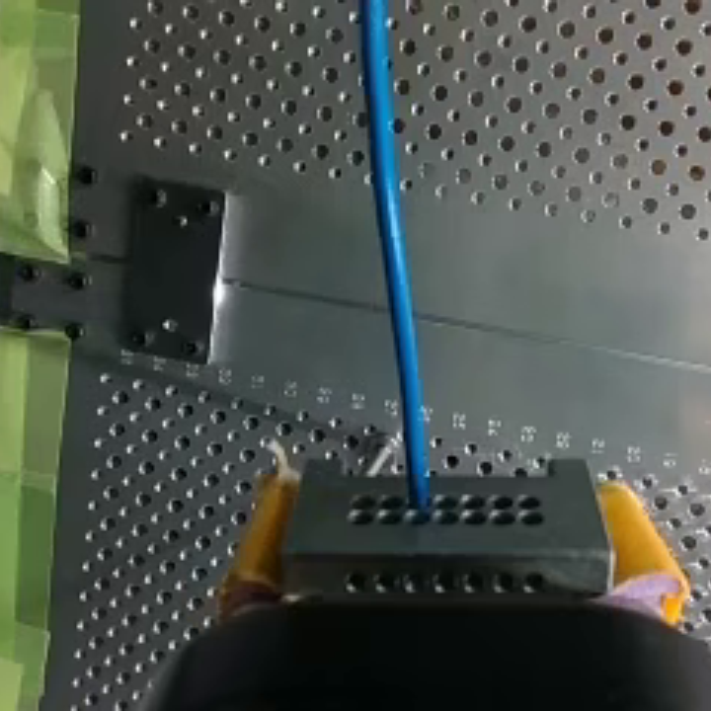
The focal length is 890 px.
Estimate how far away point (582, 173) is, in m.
0.474
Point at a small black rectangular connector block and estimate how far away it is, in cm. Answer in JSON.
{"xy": [179, 211], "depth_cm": 49.9}
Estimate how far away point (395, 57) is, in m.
0.474
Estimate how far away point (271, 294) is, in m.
0.508
